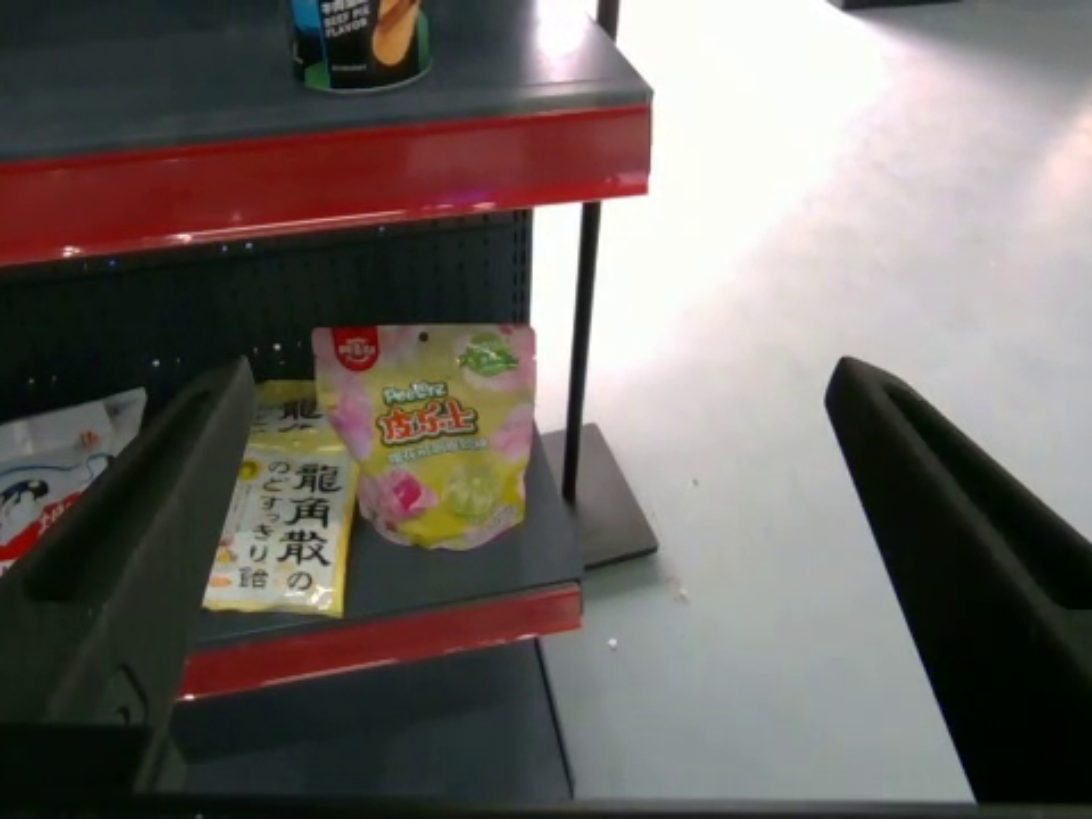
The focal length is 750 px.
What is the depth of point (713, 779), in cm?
102.9
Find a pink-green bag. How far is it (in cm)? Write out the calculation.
Pixel: (433, 433)
Edge pixels: (340, 436), (533, 436)
Size in pixels = 533 - 340 = 193 px
Real size ≈ 15.5 cm
Depth = focal length × real size / size in pixels = 750 × 15.5 / 193 = 60.2 cm
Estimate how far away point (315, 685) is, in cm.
98.5
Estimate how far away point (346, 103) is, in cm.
32.7
